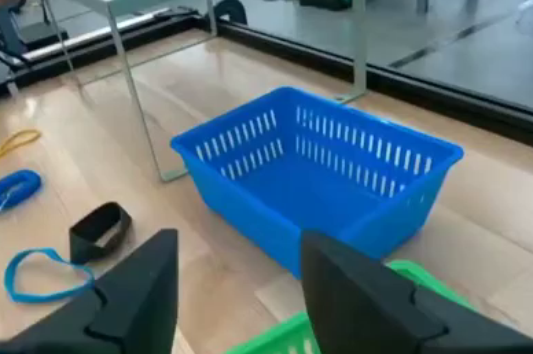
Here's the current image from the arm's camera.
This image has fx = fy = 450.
[request] How far in front of the tool tip does the small black clip near (109, 216) sit along the approach axis, ignoring sideways offset?
[reply] 20.4 cm
[request] how far forward along the approach axis is the blue plastic basket near (301, 163) relative to the finger tips
[reply] 24.4 cm
[request] Sideways adjustment for the small black clip near (109, 216)?
[reply] Left: 8.1 cm
[request] Horizontal alignment with the blue plastic basket near (301, 163) requires moving which way, left or right?
[reply] Right
